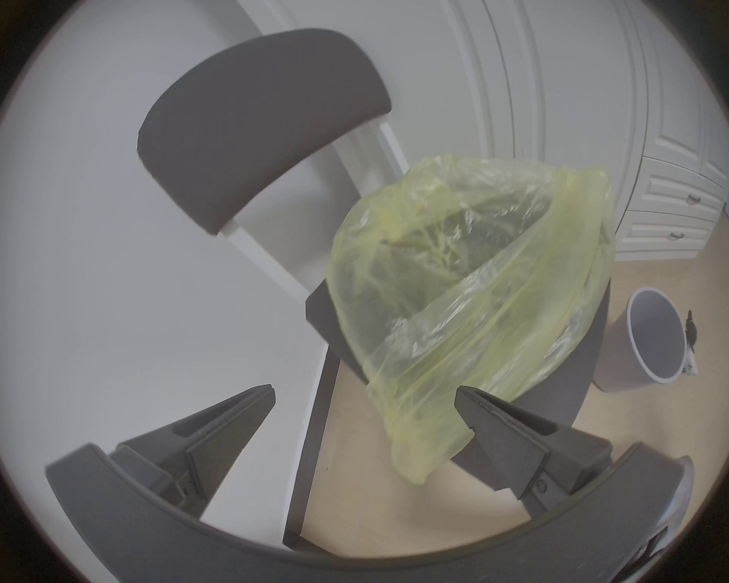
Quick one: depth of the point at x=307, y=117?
About 21.5 centimetres
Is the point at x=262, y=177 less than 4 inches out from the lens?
No
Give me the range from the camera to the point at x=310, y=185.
About 58.2 centimetres
